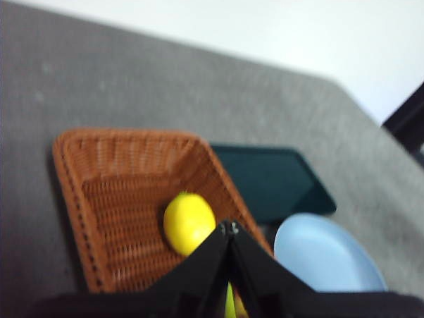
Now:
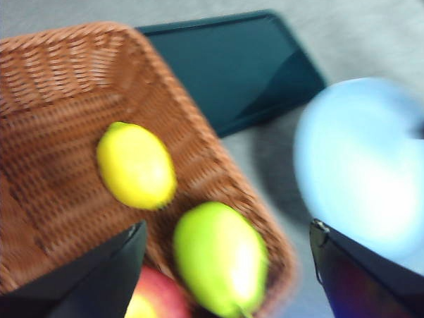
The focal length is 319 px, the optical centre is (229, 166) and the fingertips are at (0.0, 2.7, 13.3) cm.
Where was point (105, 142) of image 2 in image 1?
[175, 203]
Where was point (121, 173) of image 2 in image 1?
[184, 223]
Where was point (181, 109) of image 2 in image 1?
[228, 194]
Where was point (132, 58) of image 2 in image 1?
[198, 158]
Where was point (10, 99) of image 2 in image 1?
[111, 168]
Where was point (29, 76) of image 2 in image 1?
[128, 157]
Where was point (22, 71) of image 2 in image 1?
[125, 153]
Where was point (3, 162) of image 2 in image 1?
[97, 207]
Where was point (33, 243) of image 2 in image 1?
[105, 267]
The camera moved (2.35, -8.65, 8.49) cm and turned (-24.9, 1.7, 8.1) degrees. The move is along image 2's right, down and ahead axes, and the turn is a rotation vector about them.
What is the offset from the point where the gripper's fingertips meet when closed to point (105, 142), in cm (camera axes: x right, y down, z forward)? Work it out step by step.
In image 1: (175, 203)
Lens distortion: small
Corrected for the turn = (175, 203) rotated by (24.9, -1.7, -8.1) degrees = (158, 69)
Parallax in y = 69 - 142 = -73 px
Pixels from centre = 69 - 166 = -97 px
Depth = (focal length * move down - pixels from centre * move ahead) / parallax = (319 * (-8.65) - (-97) * 8.49) / (-73) = (-2759.35 - (-823.53)) / (-73) = -1935.82 / (-73) = 26.5 cm
Right of the camera = (x - centre x) * depth / focal length = (105 - 229) * 26.5 / 319 = -10.3 cm
Down from the camera = (y - centre y) * depth / focal length = (142 - 166) * 26.5 / 319 = -2.0 cm
Offset = (right, down, depth) - fingertips = (-10.3, -2.0, 26.5) - (0.0, 2.7, 13.3) = (-10.3, -4.7, 13.2) cm
Between the fingers? no
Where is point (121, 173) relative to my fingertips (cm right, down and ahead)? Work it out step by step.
In image 1: (184, 223)
Lens distortion: small
Corrected for the turn = (184, 223) rotated by (24.9, -1.7, -8.1) degrees = (172, 89)
Parallax in y = 89 - 173 = -84 px
Pixels from centre = 89 - 166 = -77 px
Depth = (focal length * move down - pixels from centre * move ahead) / parallax = (319 * (-8.65) - (-77) * 8.49) / (-84) = (-2759.35 - (-653.73)) / (-84) = -2105.62 / (-84) = 25.1 cm
Right of the camera = (x - centre x) * depth / focal length = (121 - 229) * 25.1 / 319 = -8.5 cm
Down from the camera = (y - centre y) * depth / focal length = (173 - 166) * 25.1 / 319 = 0.6 cm
Offset = (right, down, depth) - fingertips = (-8.5, 0.6, 25.1) - (0.0, 2.7, 13.3) = (-8.5, -2.1, 11.8) cm
Between the fingers? no
